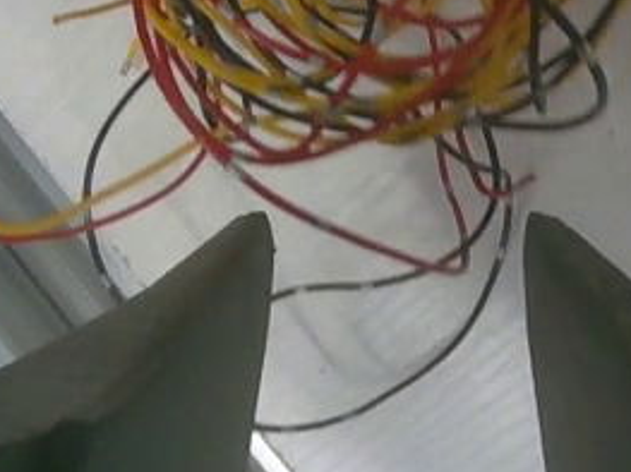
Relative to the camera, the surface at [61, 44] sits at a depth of 8 inches.
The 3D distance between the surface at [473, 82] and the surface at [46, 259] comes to 5 inches.
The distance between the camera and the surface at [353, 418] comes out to 8 inches.
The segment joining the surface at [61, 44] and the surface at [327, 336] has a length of 3 inches.
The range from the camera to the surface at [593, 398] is 4 inches.
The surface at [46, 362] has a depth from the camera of 4 inches.
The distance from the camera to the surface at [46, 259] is 9 inches.
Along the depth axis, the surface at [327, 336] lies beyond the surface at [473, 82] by 2 inches.
